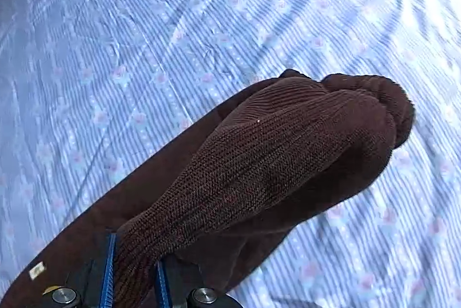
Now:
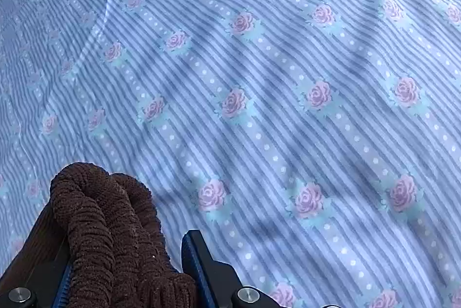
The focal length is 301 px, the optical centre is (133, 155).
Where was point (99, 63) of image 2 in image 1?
[224, 5]
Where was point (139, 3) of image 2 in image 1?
out of view
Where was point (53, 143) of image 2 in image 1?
[183, 49]
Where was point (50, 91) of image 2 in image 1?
[178, 16]
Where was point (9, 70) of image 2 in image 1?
out of view
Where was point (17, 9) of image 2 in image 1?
out of view
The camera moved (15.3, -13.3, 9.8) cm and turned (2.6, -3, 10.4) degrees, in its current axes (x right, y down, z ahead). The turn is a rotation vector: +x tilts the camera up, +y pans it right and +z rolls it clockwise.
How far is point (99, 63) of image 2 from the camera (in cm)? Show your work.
Match in image 1: (224, 5)
Lens distortion: too large to triangulate
Depth ≈ 30.6 cm
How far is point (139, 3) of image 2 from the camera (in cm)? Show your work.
Match in image 1: out of view, so can't triangulate
Depth ≈ 30.4 cm
